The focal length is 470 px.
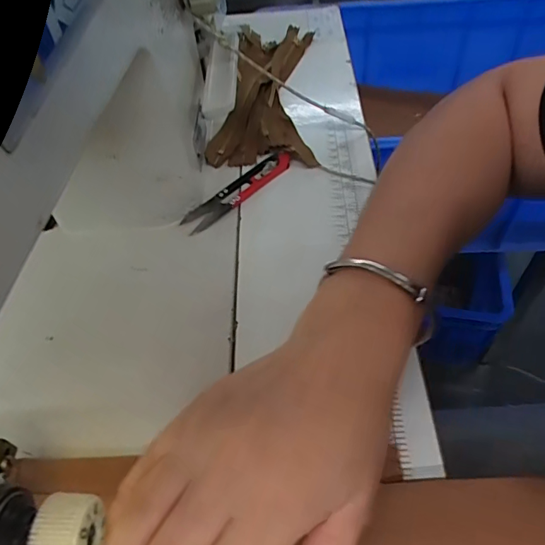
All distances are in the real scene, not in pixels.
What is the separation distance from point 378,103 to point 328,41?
0.683ft

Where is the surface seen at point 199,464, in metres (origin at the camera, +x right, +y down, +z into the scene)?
(-0.028, 0.073, 0.178)

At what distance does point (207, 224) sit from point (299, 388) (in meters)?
0.191

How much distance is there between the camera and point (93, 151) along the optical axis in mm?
297

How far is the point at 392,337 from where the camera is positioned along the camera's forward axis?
216 millimetres

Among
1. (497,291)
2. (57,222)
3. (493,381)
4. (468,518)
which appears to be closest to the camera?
(468,518)

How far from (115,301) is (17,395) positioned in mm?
80

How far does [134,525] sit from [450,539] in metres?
0.140

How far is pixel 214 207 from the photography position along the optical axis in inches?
14.29

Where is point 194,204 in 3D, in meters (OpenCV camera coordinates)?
(-0.060, -0.053, 0.360)

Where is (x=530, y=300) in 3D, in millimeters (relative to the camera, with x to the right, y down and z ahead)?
(498, 54, 903)

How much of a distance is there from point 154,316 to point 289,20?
0.359 metres

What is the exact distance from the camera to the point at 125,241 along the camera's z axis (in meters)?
0.347

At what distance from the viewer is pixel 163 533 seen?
0.172m

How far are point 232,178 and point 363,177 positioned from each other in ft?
0.352

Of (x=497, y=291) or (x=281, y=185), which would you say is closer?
(x=281, y=185)

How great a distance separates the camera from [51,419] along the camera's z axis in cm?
27.0

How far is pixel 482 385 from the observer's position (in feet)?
3.297

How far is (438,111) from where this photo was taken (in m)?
0.310

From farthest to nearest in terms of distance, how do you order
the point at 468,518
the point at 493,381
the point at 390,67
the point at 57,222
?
the point at 493,381
the point at 390,67
the point at 57,222
the point at 468,518

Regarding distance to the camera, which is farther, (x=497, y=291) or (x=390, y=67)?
(x=497, y=291)

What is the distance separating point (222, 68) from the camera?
35.6 centimetres

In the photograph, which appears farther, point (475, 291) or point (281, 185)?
point (475, 291)
